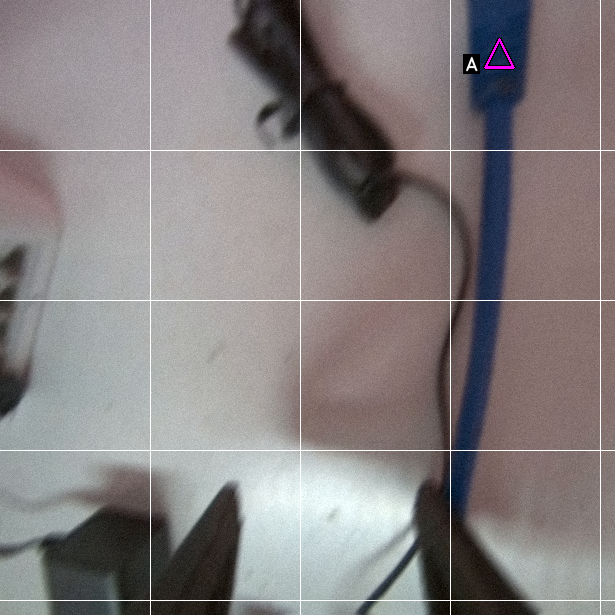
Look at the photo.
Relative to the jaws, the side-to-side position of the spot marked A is 4.2 cm right.
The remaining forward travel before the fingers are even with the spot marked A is 3.3 cm.
